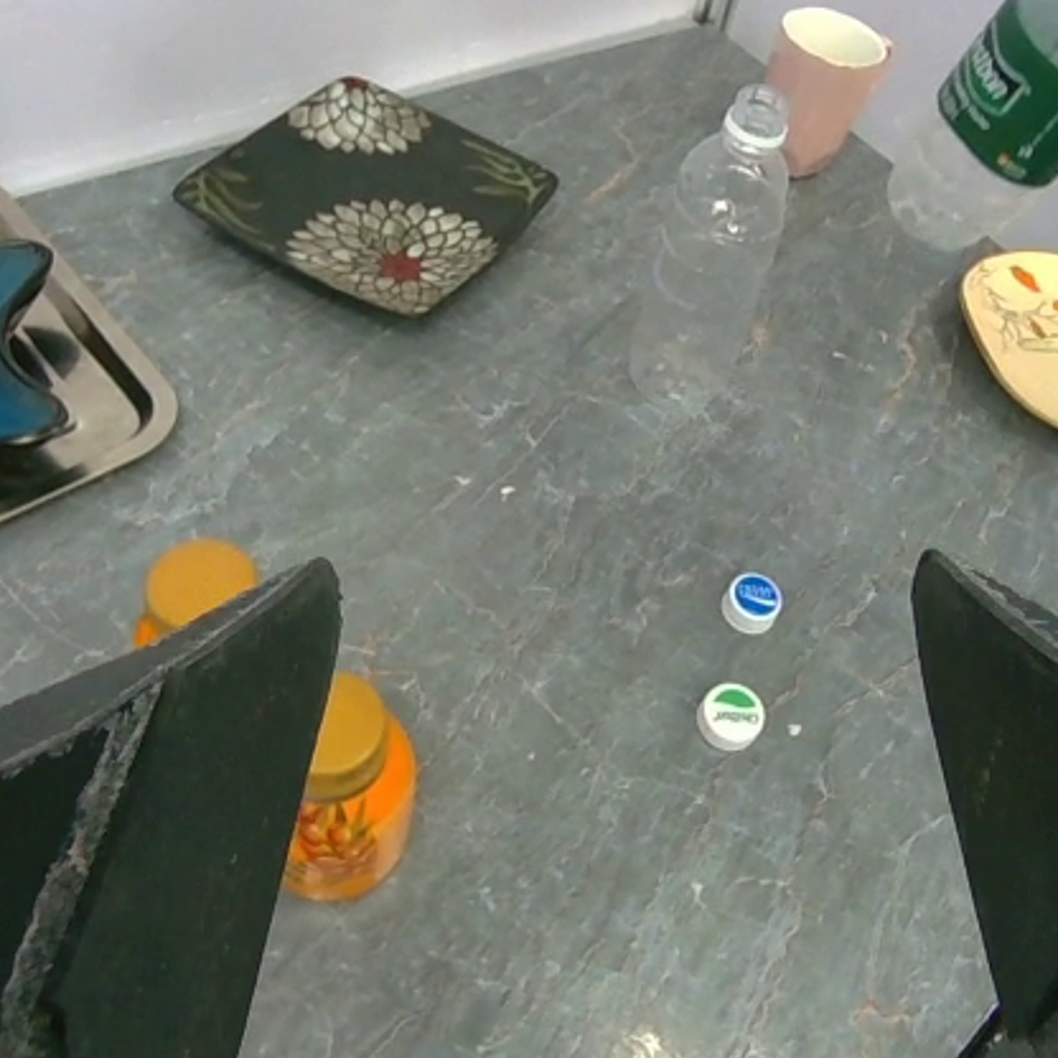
To fill a windowsill from end to end, which would you need a greater number of, the dark floral dish at column 359, row 189 or the white cap at column 733, row 710?
(A) the dark floral dish
(B) the white cap
B
To grab the white cap at column 733, row 710, should the gripper move toward the left or right side of the image?
(A) right
(B) left
A
If you kept only the pixel columns with index above width / 2, would the white cap at column 733, row 710 still be visible?
(A) yes
(B) no
A
If someone subtracted the length of the white cap at column 733, row 710 from the length of the dark floral dish at column 359, row 189 and got a negative number, did they make an error?
(A) yes
(B) no
A
